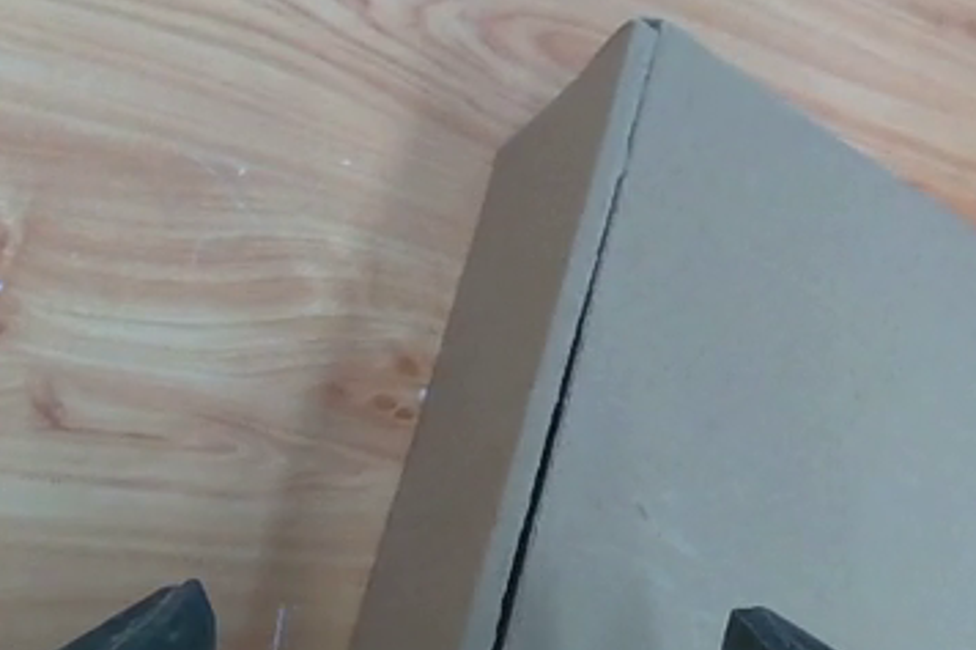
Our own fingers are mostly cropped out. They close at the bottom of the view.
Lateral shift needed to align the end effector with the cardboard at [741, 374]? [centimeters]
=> 5.2 centimeters right
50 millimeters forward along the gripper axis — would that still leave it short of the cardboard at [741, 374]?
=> Yep
